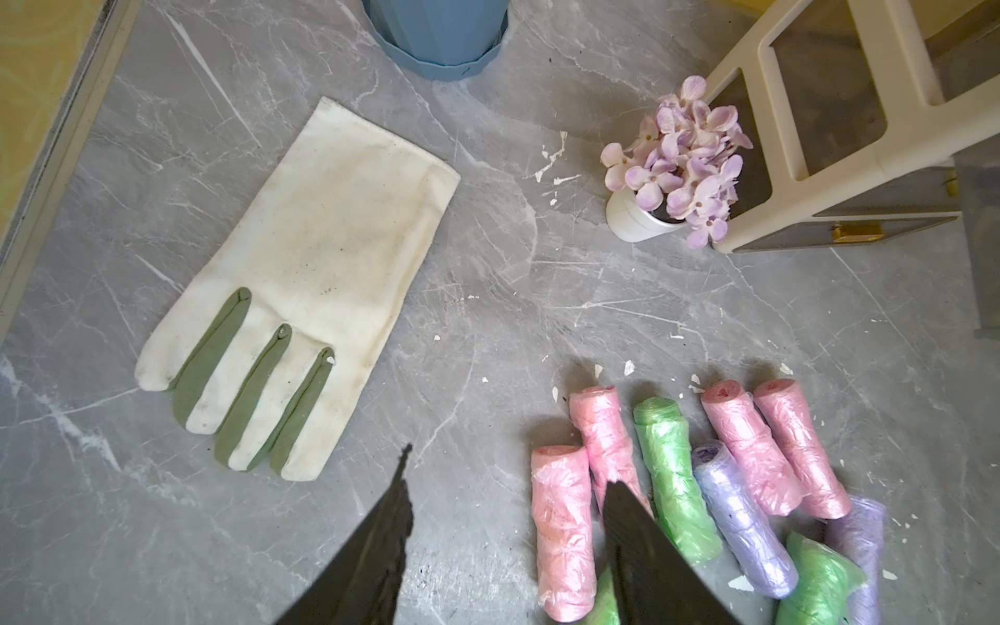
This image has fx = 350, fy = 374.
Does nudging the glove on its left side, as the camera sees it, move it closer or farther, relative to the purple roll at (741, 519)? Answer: Closer.
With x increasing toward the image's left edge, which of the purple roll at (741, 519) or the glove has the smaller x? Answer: The purple roll.
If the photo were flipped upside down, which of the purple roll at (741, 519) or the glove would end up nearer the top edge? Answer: The purple roll.
